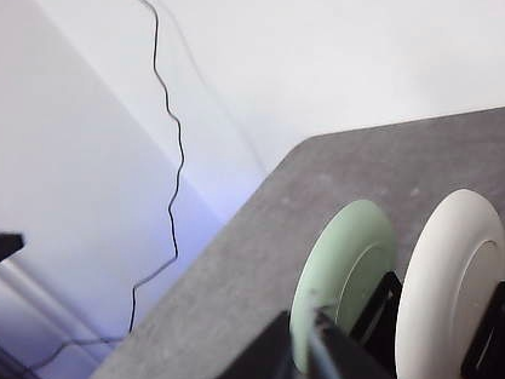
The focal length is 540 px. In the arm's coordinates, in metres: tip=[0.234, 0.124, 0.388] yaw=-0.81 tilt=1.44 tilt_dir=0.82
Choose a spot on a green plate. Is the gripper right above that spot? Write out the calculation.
Green plate: at (343, 260)
Spot straight below the gripper: below the picture
Gap right in the picture ~ -0.047 m
Gap up in the picture ~ 0.287 m
Picture right, in the arm's axes = (cos(yaw), sin(yaw)) = (cos(-0.81), sin(-0.81)) = (0.689, -0.724)
Picture up, in the arm's axes = (-sin(yaw), cos(yaw)) = (0.724, 0.689)
Move = gap right * picture right + gap up * picture up = -0.047 * (0.689, -0.724) + 0.287 * (0.724, 0.689) = (0.175, 0.232) m
New position = tip + move = (0.234, 0.124) + (0.175, 0.232) = (0.409, 0.356) m
Distance to move = sqrt(0.175**2 + 0.232**2) = 0.291 m
Lined up (within 0.02 m)? 0.291 >= 0.02, so no
